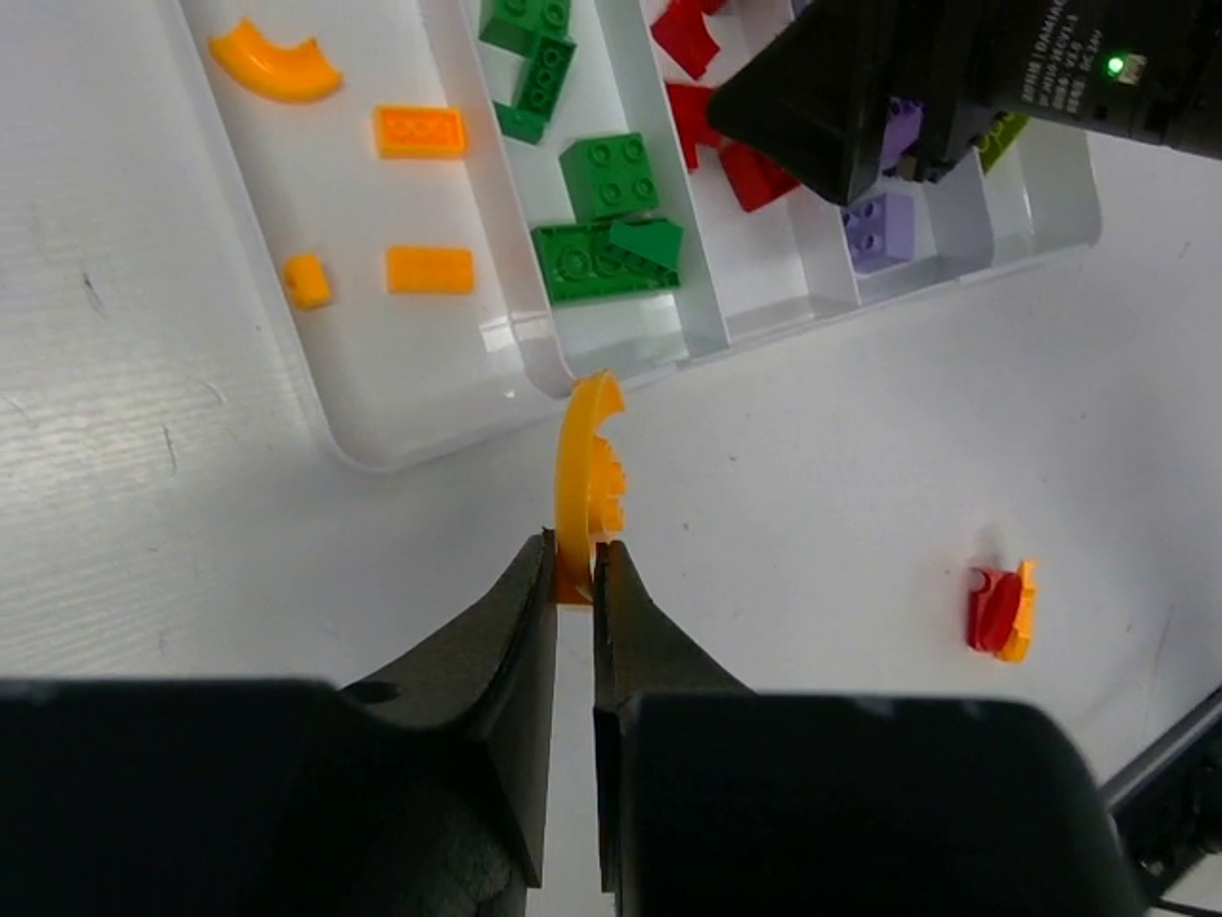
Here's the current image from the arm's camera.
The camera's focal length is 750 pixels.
**Determine whether the orange brick at (409, 132) is narrower than 0.8 centimeters. Return a boolean.**
False

**Give me the depth of the orange brick at (409, 132).**
28.1 centimeters

**I'd like the real length of the orange brick at (409, 132), please.**
3.4 centimeters

**What depth would a depth sensor at the camera report for the curved orange lego at (287, 75)?**
26.3 centimeters

